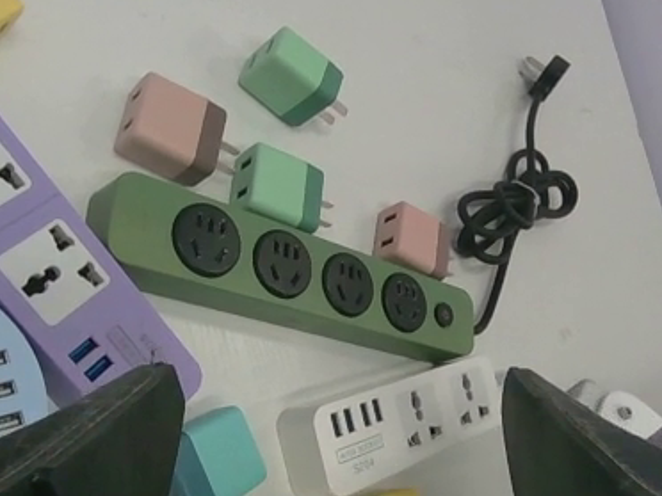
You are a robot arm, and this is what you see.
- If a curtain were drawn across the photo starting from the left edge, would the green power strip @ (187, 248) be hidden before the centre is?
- yes
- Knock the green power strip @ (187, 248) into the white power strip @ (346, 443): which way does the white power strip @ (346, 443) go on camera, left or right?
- right
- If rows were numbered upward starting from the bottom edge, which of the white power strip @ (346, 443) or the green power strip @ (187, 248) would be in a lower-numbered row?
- the white power strip
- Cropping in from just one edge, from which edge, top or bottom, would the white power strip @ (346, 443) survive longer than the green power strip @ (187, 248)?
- top
